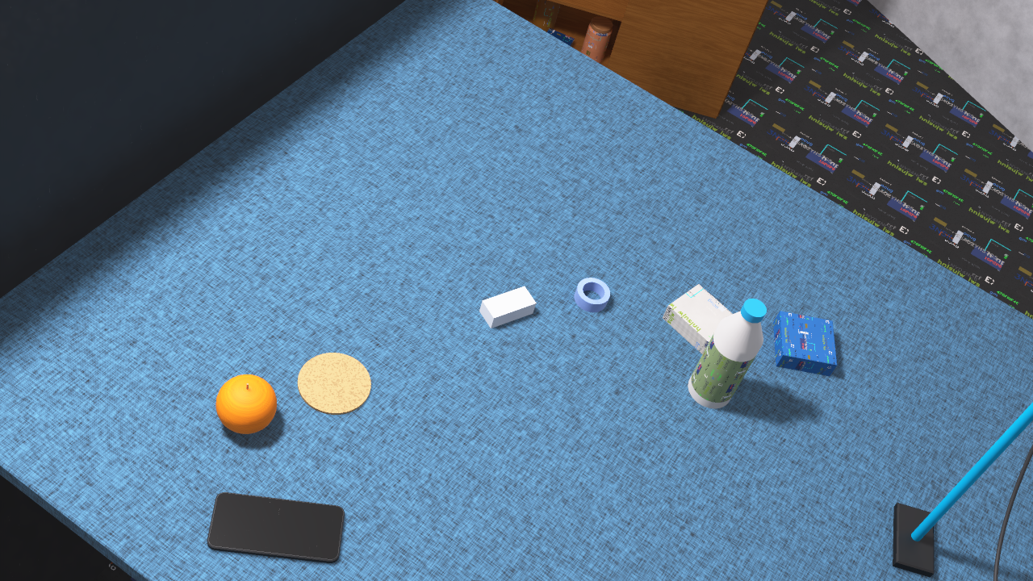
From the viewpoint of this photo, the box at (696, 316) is 1.8 m away.
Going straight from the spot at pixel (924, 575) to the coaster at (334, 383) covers 0.8 m.
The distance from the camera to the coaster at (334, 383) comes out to 1.6 m.
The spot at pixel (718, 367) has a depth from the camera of 1.7 m.
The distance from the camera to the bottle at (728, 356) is 1.6 m.
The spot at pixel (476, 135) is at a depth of 2.0 m.
